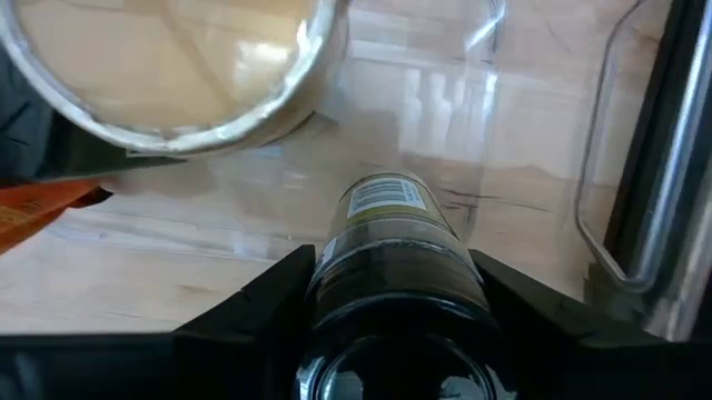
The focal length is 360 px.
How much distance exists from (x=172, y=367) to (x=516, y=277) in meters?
0.073

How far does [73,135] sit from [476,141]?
0.513 feet

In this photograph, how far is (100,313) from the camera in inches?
7.66

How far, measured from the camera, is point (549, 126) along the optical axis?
174mm

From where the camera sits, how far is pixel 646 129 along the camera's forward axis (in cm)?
16.8

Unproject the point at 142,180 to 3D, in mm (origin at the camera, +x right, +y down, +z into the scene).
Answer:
(-108, -11, 181)

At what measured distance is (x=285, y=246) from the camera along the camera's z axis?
0.611 ft

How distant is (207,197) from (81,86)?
0.411 ft

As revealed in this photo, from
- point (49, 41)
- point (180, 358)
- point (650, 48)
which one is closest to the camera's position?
point (180, 358)

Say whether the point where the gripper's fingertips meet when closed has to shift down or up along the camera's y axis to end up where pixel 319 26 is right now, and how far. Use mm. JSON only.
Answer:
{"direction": "up", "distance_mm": 47}

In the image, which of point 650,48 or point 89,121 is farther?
point 650,48

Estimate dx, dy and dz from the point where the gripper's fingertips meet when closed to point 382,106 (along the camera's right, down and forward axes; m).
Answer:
(0.002, -0.065, 0.064)

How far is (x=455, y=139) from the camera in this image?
176 mm

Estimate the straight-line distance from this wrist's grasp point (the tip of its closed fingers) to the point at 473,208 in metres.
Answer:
0.088

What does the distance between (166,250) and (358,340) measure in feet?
0.526

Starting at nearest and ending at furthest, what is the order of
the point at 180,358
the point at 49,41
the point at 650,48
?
the point at 180,358 < the point at 49,41 < the point at 650,48

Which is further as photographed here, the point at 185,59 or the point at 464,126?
the point at 464,126

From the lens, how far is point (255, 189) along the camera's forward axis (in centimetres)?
18.1

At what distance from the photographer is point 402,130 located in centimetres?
17.5

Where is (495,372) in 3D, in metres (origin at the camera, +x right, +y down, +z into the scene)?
(0.024, 0.030, 0.062)

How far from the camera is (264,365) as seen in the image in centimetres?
6.2

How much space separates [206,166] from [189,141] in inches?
4.97

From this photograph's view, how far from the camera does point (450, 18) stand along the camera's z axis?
0.166m

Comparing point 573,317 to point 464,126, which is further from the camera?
point 464,126

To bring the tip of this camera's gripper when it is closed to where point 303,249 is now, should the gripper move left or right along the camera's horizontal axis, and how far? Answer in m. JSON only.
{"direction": "left", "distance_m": 0.025}

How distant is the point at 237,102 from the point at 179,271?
157mm

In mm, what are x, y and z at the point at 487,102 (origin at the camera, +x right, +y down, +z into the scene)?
(63, -48, 172)
